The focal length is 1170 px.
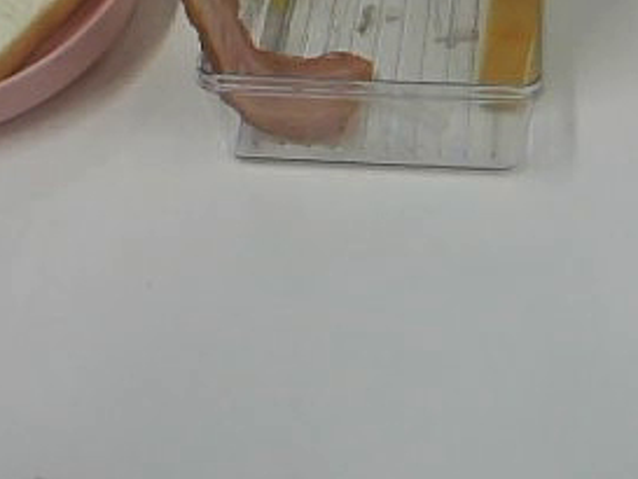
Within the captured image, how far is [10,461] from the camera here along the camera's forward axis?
40.1 centimetres

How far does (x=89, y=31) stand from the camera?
496 millimetres

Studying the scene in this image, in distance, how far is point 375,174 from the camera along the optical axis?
0.47 meters

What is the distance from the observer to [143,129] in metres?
0.50

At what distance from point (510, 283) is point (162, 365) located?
0.430 feet

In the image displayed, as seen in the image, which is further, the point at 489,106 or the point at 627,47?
the point at 627,47

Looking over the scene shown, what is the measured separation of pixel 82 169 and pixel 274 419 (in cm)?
14.9

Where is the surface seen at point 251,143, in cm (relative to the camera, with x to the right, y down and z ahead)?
(-2.8, -4.0, 48.3)

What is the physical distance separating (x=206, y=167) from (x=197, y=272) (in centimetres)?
5.5

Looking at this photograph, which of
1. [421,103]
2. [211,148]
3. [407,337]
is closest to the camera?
[407,337]

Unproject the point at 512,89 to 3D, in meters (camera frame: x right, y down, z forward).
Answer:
(0.073, -0.056, 0.435)

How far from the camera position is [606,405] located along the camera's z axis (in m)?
0.40

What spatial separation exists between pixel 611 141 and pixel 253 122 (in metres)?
0.15

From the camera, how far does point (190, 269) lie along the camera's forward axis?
448mm

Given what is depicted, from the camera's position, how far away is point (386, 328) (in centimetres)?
42.3

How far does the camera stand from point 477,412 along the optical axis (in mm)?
397

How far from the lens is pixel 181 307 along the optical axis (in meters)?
0.44

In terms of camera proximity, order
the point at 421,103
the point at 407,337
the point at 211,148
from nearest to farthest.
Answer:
1. the point at 407,337
2. the point at 421,103
3. the point at 211,148

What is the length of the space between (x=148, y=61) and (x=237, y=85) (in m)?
0.09

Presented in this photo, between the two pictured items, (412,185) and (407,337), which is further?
(412,185)

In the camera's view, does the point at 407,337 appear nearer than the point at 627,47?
Yes

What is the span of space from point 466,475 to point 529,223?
113 millimetres

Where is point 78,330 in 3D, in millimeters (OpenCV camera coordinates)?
(-88, 34, 434)
